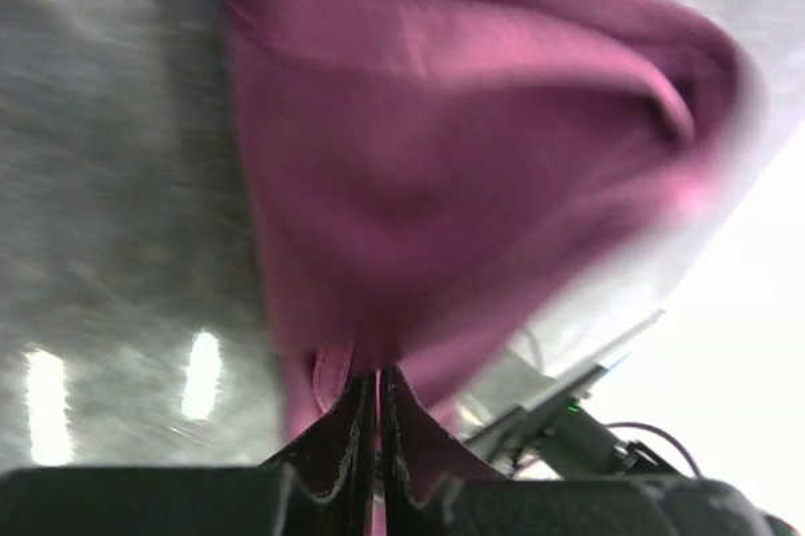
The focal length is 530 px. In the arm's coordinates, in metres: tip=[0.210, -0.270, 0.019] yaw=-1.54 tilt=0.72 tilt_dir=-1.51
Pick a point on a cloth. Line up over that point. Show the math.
Cloth: at (453, 147)
Going straight down, the gripper lands at: (351, 352)
Gap right in the image ≈ 0.032 m
Gap up in the image ≈ 0.056 m
Image right, in the arm's axes = (cos(yaw), sin(yaw)) = (cos(-1.54), sin(-1.54)) = (0.031, -1.000)
Image up, in the arm's axes = (-sin(yaw), cos(yaw)) = (1.000, 0.031)
Move = gap right × image right + gap up × image up = 0.032 × (0.031, -1.000) + 0.056 × (1.000, 0.031) = (0.057, -0.030) m
New position = tip + move = (0.210, -0.270) + (0.057, -0.030) = (0.267, -0.300) m
Distance to move = √(0.057² + (-0.030)²) = 0.064 m
Already lined up (within 0.02 m)? 0.064 ≥ 0.02, so no
